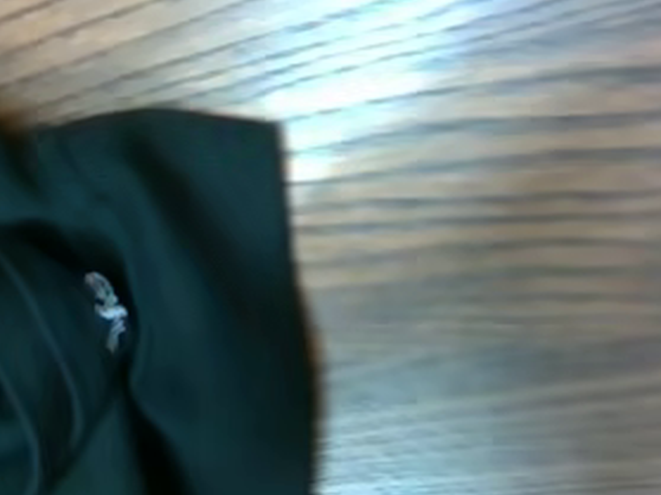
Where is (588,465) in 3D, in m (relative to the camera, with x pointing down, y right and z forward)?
(0.056, 0.065, 0.210)

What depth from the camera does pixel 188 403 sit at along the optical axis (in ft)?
0.656

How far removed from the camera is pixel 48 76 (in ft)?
0.681

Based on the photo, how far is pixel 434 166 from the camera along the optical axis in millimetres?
199

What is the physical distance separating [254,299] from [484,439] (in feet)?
0.235

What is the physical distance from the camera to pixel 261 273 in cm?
20.2

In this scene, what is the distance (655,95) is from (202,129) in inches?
4.11

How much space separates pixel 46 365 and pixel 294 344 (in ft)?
0.218

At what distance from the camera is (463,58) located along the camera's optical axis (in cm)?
19.2

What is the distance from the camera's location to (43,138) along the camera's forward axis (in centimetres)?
19.1

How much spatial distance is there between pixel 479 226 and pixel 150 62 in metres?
0.095

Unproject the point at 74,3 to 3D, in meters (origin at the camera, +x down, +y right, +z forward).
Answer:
(-0.066, -0.069, 0.202)

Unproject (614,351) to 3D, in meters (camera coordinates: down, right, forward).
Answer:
(0.026, 0.068, 0.202)

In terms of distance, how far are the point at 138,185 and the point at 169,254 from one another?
0.019m

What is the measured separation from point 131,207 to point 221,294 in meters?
0.032

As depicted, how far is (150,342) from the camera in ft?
0.643

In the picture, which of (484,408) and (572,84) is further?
(484,408)

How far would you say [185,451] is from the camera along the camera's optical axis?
0.207m

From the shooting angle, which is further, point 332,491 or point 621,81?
point 332,491

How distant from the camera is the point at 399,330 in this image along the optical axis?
20.9 cm
